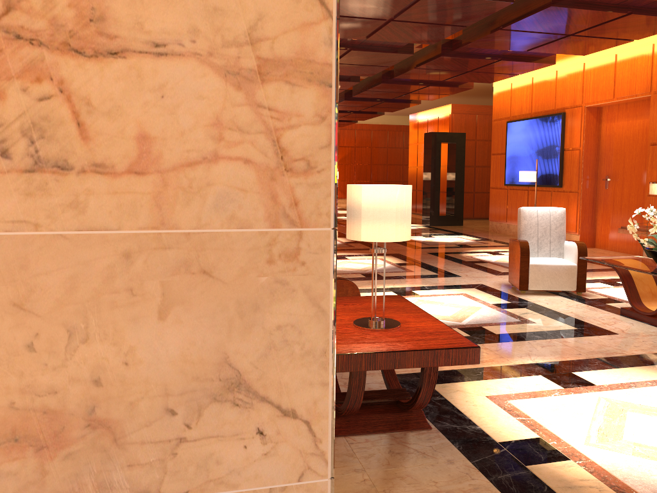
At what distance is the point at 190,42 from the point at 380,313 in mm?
2312

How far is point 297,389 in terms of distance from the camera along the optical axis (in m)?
1.31

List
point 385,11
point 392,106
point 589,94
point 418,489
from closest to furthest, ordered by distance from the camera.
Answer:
point 418,489 → point 385,11 → point 589,94 → point 392,106

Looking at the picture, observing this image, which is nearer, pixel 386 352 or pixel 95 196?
pixel 95 196

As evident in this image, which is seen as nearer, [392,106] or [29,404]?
[29,404]

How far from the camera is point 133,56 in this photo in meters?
1.16

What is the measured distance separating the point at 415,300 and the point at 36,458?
511 cm

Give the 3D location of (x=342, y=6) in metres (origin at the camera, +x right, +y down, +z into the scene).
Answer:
(0.17, -2.53, 6.64)

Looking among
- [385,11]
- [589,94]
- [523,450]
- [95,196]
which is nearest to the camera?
[95,196]

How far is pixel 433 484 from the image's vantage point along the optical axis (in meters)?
2.44

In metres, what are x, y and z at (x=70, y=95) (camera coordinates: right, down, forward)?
(-0.52, -0.26, 1.14)

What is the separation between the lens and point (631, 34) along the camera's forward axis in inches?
306

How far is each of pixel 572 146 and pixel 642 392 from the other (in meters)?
8.19

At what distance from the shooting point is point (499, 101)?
1329 cm

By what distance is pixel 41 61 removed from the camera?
1124 millimetres

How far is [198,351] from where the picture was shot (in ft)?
4.10

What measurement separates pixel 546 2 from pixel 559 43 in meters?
1.91

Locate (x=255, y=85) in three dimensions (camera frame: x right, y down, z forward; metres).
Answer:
(-0.16, -0.30, 1.23)

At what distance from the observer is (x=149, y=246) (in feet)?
3.95

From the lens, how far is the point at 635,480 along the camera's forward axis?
8.16ft

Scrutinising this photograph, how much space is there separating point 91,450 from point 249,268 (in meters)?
0.51

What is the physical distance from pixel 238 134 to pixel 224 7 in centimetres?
27
